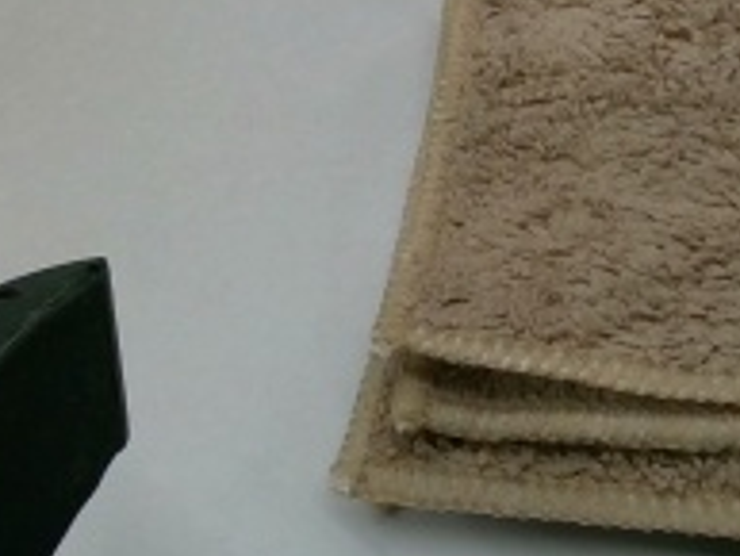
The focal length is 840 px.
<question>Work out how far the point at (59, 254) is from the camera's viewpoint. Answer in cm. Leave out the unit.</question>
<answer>19.2</answer>
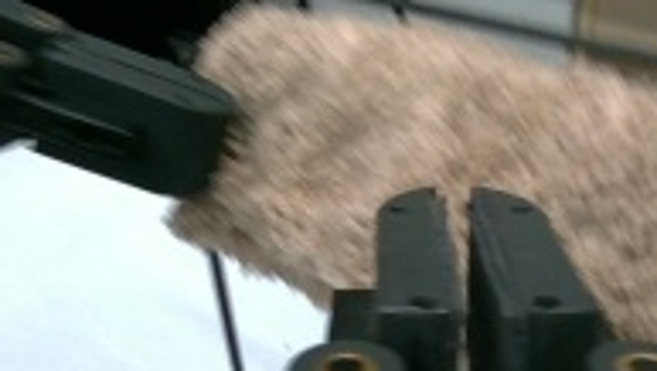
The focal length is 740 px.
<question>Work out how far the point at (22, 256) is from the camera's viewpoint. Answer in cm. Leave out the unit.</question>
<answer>56.7</answer>
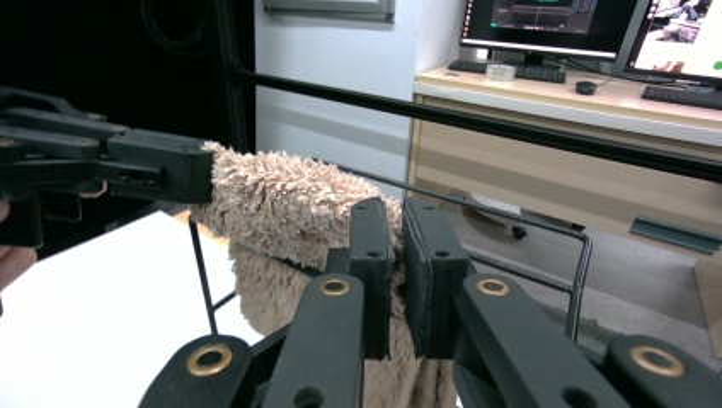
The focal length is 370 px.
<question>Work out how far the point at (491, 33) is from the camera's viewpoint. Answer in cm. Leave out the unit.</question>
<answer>155.4</answer>
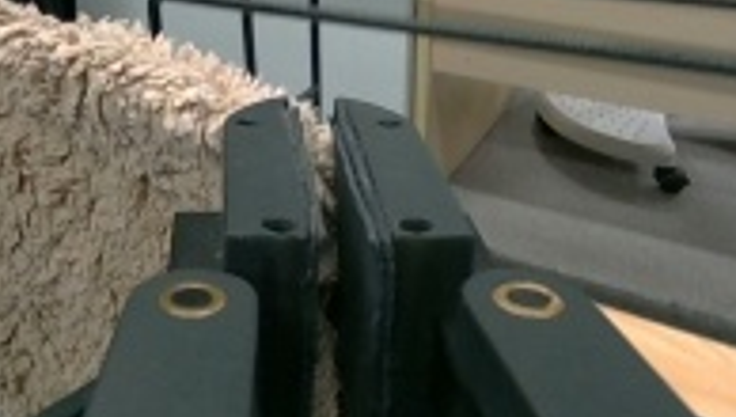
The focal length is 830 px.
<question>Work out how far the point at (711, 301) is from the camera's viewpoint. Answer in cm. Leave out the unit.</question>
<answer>158.2</answer>
